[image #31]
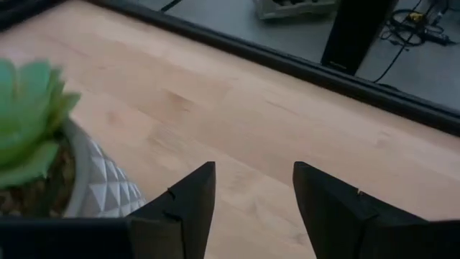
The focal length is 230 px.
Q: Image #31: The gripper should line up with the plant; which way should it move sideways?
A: left
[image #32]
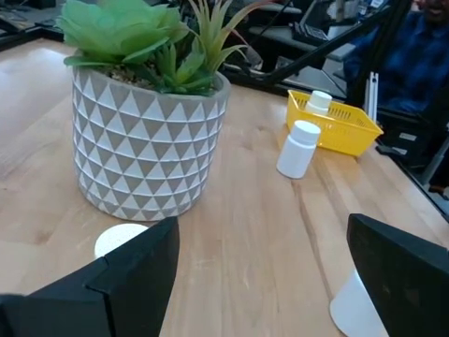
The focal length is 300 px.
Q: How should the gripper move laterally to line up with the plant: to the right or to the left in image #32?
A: left
